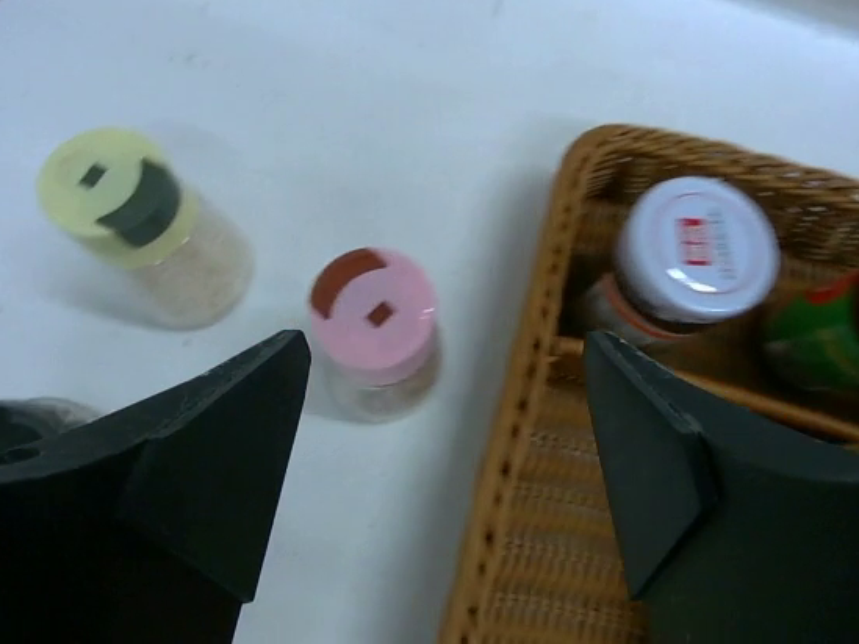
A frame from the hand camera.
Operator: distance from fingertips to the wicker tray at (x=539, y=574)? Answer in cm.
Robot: About 19.1 centimetres straight-line.
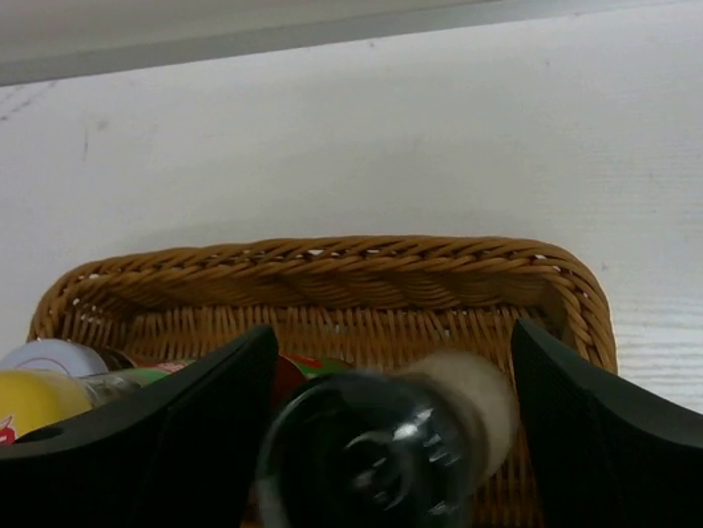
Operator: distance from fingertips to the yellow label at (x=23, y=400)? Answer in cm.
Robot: About 8.6 centimetres straight-line.
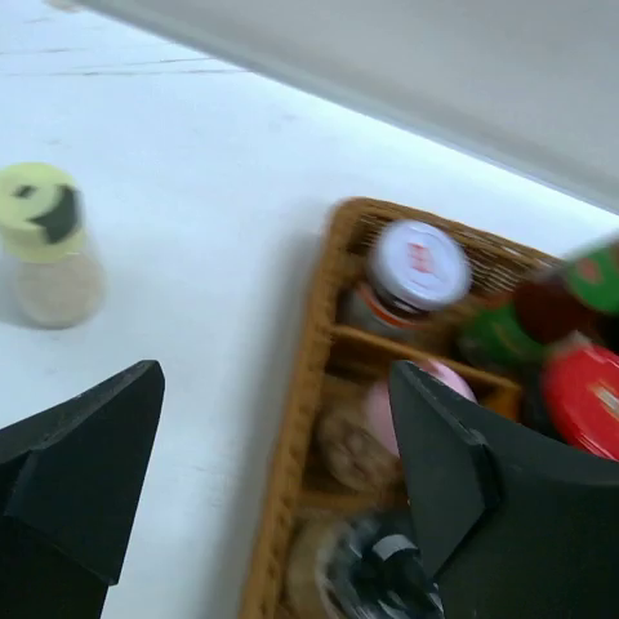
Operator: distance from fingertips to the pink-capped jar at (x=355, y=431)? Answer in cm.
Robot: About 21.7 centimetres straight-line.
